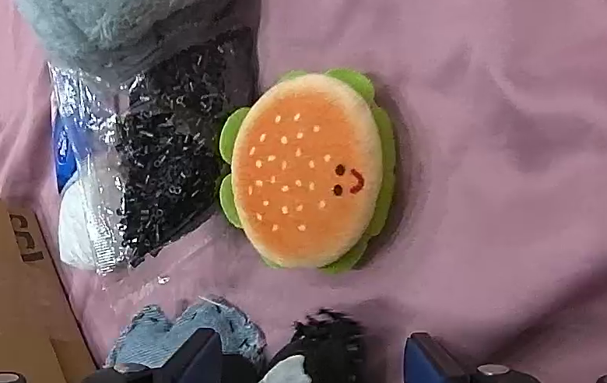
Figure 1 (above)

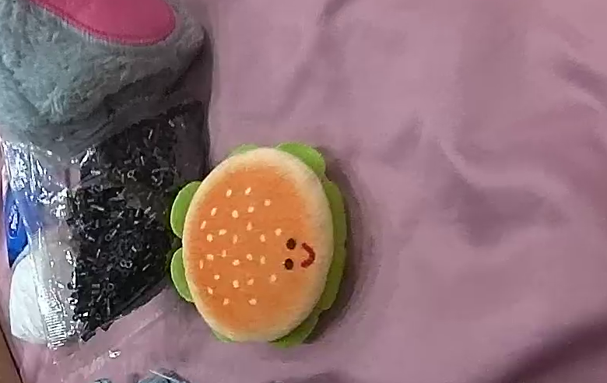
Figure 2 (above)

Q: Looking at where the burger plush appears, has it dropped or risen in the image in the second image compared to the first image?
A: Dropped.
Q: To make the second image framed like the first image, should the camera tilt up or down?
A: Down.
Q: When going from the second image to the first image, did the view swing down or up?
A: Down.
